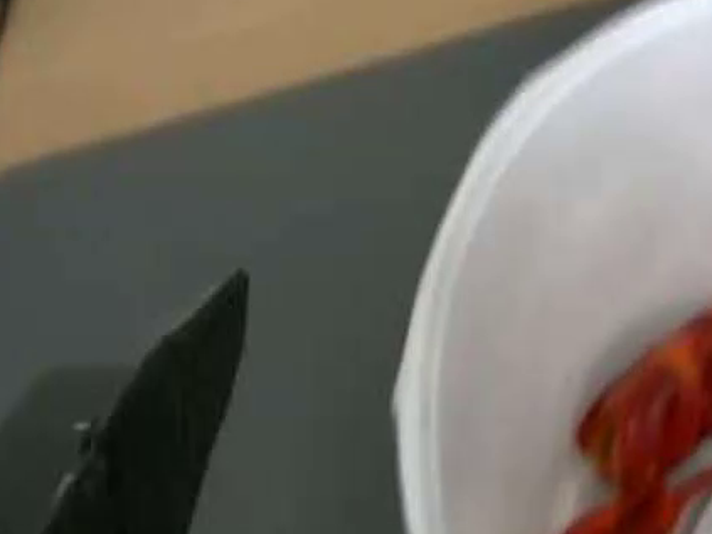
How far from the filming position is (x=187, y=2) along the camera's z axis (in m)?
0.462

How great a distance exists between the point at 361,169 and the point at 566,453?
6.14 inches

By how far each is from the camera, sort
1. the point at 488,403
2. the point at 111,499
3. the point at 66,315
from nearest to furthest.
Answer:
the point at 111,499, the point at 488,403, the point at 66,315

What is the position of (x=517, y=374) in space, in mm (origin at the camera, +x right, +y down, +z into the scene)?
(42, 20, 203)

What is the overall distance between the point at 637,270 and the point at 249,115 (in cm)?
21.3

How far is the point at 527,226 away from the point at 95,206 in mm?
230

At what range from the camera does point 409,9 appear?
0.419 m

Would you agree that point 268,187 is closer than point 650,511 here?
No

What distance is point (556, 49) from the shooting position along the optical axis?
375 mm

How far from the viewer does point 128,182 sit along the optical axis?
381mm

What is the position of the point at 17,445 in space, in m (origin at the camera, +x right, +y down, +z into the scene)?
(-0.036, 0.015, 0.096)

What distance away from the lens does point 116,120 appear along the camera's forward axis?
0.411 m

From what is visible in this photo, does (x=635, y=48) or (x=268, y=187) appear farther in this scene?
(x=268, y=187)

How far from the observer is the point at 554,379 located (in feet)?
0.706

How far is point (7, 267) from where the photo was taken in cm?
36.4

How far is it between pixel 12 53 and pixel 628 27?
1.157ft

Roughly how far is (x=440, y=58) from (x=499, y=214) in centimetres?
20.1

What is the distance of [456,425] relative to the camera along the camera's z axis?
173 mm

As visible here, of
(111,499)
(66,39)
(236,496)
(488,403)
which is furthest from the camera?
(66,39)

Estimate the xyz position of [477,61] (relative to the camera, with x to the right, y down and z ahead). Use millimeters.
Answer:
(58, -72, 382)

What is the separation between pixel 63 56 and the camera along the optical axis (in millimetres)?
455

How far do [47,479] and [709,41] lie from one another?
199 mm

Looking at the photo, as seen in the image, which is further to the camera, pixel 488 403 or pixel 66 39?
pixel 66 39
